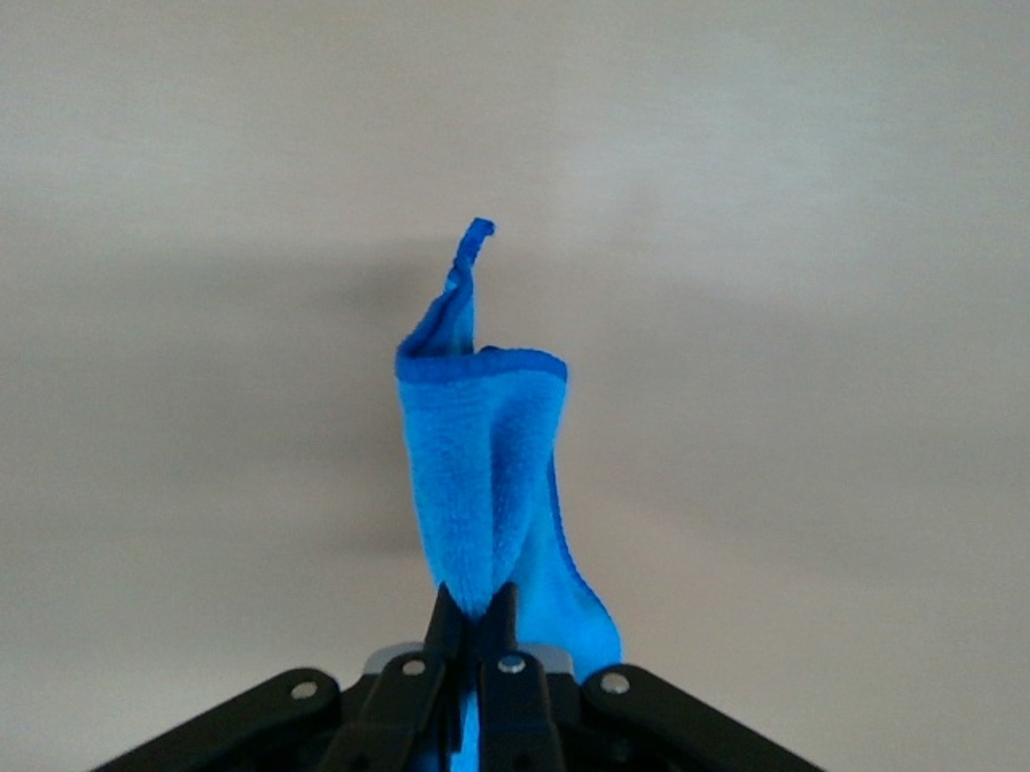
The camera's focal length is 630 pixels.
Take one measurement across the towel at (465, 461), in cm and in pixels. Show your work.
Physical size ≈ 3.8 cm
Edges: (410, 472), (554, 444)
Size in pixels = √((554 - 410)² + (472 - 444)²) = 147 px
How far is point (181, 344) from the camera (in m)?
0.378
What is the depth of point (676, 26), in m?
0.312
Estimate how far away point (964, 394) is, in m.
0.351
